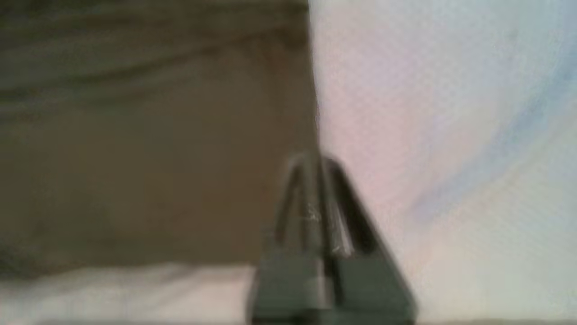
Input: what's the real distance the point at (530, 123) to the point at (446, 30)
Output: About 10.2 centimetres.
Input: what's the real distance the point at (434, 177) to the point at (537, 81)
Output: About 10.2 centimetres.
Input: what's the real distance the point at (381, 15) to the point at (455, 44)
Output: About 5.8 centimetres.
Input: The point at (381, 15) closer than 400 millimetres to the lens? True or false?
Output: True.
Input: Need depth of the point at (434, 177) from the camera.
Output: About 24.9 centimetres.
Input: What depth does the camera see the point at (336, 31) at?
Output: About 21.0 centimetres.
